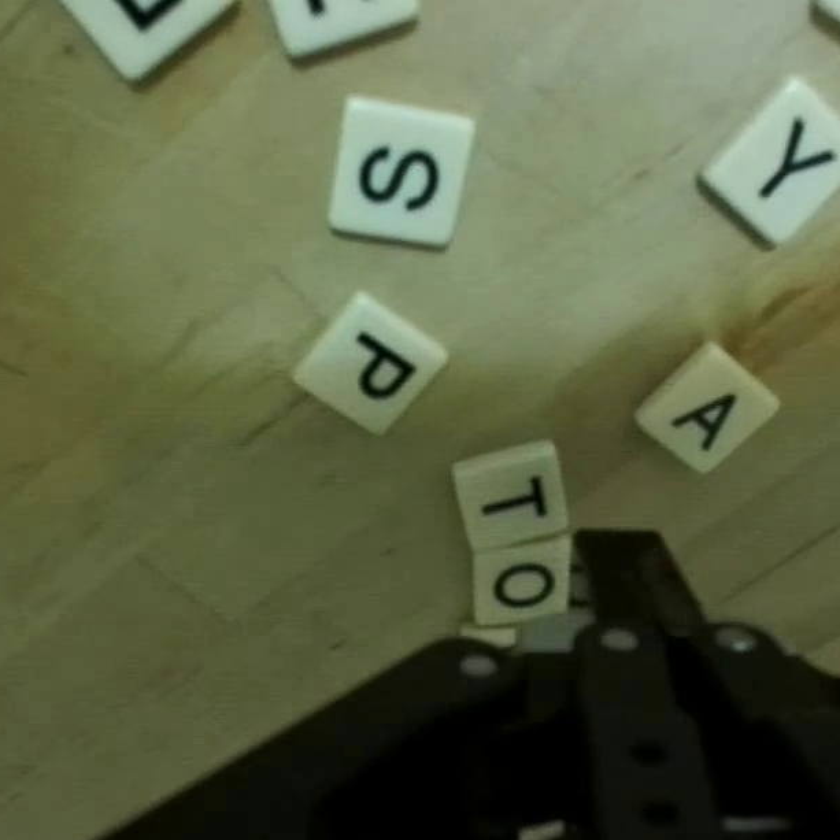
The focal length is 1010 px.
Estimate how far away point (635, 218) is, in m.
0.16
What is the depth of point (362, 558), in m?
0.19
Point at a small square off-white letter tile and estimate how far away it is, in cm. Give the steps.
Position in the image: (706, 409)
Endpoints: (667, 447), (747, 372)
Size in the image = √((747 - 667)² + (447 - 372)²) = 110 px
Real size ≈ 1.9 cm
Depth = focal length · real size / size in the image = 1010 · 1.9 / 110 = 17.4 cm
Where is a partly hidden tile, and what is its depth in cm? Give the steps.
Position in the image: (511, 498)
Endpoints: (460, 508), (562, 483)
Size in the image = √((562 - 460)² + (508 - 483)²) = 105 px
Real size ≈ 1.9 cm
Depth = focal length · real size / size in the image = 1010 · 1.9 / 105 = 18.3 cm
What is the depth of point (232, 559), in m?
0.18
